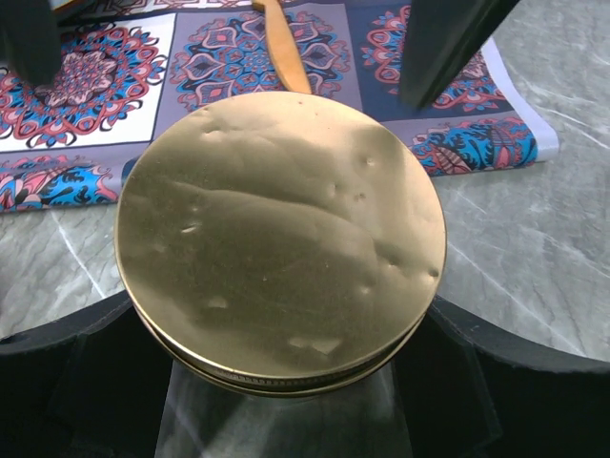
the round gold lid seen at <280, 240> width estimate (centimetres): 7.8
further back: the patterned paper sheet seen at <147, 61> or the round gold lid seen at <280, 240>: patterned paper sheet
